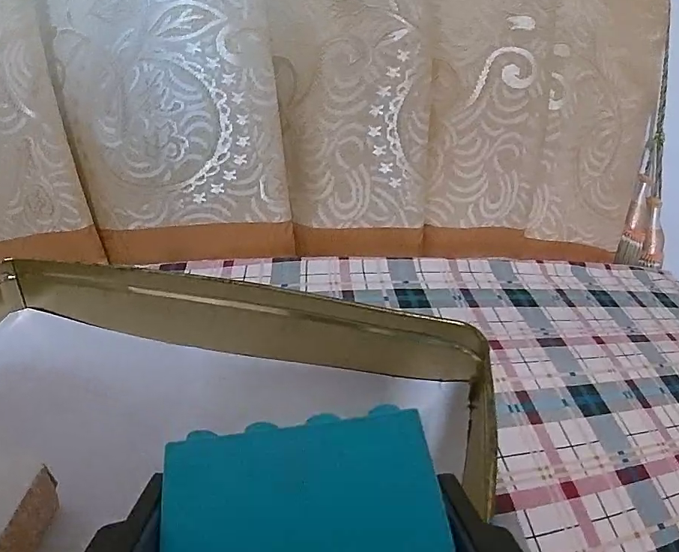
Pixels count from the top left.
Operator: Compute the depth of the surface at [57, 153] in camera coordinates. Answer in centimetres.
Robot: 28.0 cm
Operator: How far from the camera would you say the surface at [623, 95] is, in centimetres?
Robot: 30.5 cm
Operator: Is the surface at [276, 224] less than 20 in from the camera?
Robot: yes
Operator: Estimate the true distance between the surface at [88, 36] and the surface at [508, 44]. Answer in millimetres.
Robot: 279 mm
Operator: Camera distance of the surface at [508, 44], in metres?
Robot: 0.277 m
